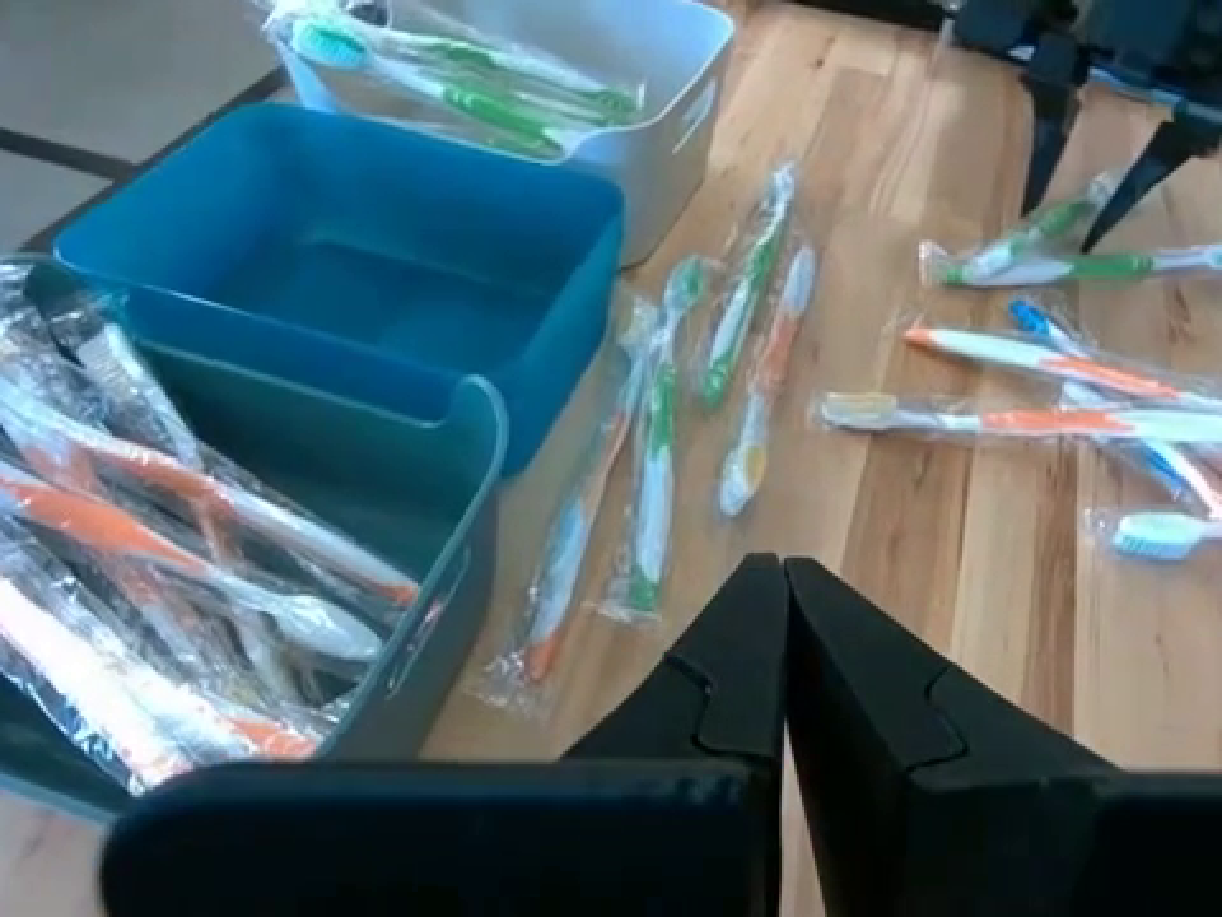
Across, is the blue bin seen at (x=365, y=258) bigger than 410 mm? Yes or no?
no
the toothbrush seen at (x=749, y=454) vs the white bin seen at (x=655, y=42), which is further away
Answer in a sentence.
The white bin, it's more distant.
